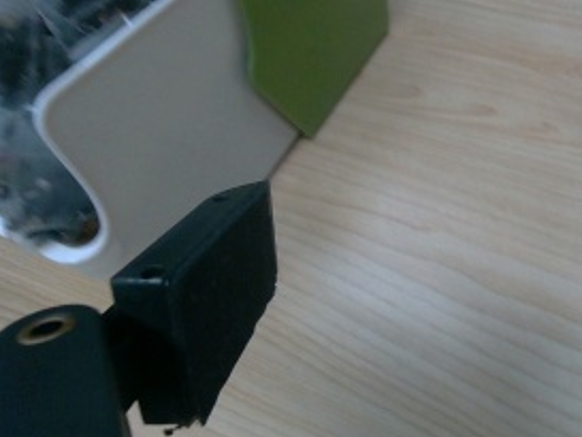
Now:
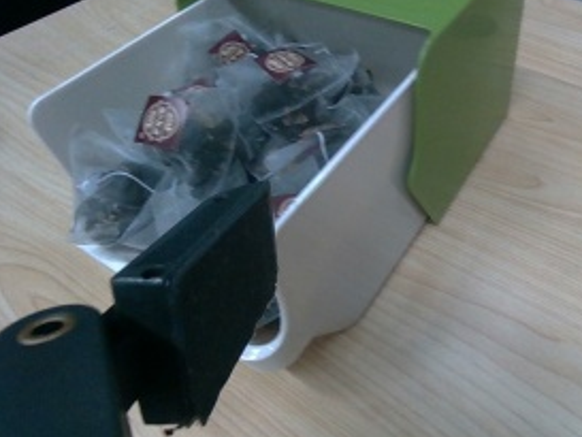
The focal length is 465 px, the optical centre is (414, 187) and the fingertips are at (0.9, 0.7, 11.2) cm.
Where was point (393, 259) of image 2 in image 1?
[259, 171]
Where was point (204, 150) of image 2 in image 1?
[3, 51]
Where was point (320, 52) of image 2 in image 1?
out of view
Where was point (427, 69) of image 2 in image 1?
out of view
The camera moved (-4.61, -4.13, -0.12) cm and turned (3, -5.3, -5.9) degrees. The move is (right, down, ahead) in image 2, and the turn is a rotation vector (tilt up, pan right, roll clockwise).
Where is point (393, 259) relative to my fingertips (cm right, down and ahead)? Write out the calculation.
Same point in image 1: (259, 171)
Lens distortion: small
Corrected for the turn = (259, 171) rotated by (-3, 5.3, 5.9) degrees = (307, 182)
Parallax in x = 307 - 393 = -86 px
Pixels from centre = 307 - 414 = -107 px
Depth = (focal length × move right - pixels from centre × move ahead) / parallax = (465 × (-4.61) - (-107) × (-0.12)) / (-86) = (-2143.65 - 12.84) / (-86) = -2156.49 / (-86) = 25.1 cm
Right of the camera = (x - centre x) × depth / focal length = (393 - 414) × 25.1 / 465 = -1.1 cm
Down from the camera = (y - centre y) × depth / focal length = (259 - 187) × 25.1 / 465 = 3.9 cm
Offset = (right, down, depth) - fingertips = (-1.1, 3.9, 25.1) - (0.9, 0.7, 11.2) = (-2.0, 3.2, 13.9) cm
Between the fingers? no
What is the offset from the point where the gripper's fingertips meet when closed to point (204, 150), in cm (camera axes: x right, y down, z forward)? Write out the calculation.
Same point in image 1: (3, 51)
Lens distortion: small
Corrected for the turn = (3, 51) rotated by (-3, 5.3, 5.9) degrees = (92, 50)
Parallax in x = 92 - 204 = -112 px
Pixels from centre = 92 - 414 = -322 px
Depth = (focal length × move right - pixels from centre × move ahead) / parallax = (465 × (-4.61) - (-322) × (-0.12)) / (-112) = (-2143.65 - 38.64) / (-112) = -2182.29 / (-112) = 19.5 cm
Right of the camera = (x - centre x) × depth / focal length = (204 - 414) × 19.5 / 465 = -8.8 cm
Down from the camera = (y - centre y) × depth / focal length = (150 - 187) × 19.5 / 465 = -1.6 cm
Offset = (right, down, depth) - fingertips = (-8.8, -1.6, 19.5) - (0.9, 0.7, 11.2) = (-9.7, -2.3, 8.3) cm
Between the fingers? no
